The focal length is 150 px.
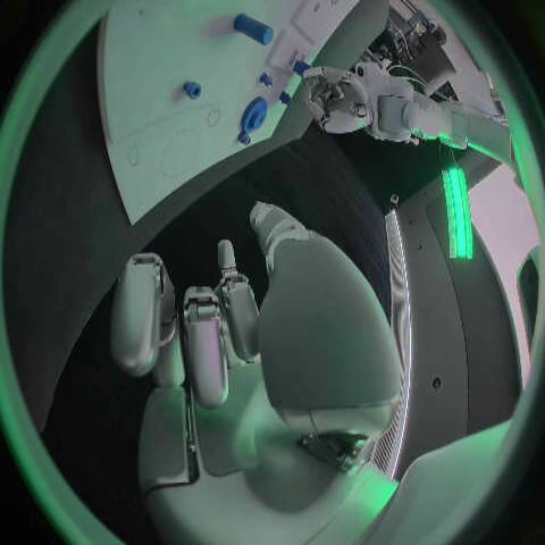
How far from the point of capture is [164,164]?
6.01 inches

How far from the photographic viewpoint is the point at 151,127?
3.99 inches

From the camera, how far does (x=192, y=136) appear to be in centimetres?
16.3

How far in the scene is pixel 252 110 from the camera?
0.683 ft

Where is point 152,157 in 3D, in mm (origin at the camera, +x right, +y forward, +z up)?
(-135, 128, 107)

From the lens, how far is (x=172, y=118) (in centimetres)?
11.5

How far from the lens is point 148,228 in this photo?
21.5 cm

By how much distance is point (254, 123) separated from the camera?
0.755ft

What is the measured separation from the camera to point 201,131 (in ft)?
0.557

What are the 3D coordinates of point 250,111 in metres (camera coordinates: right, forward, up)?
(-0.032, 0.209, 0.221)

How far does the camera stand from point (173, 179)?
19.0 centimetres
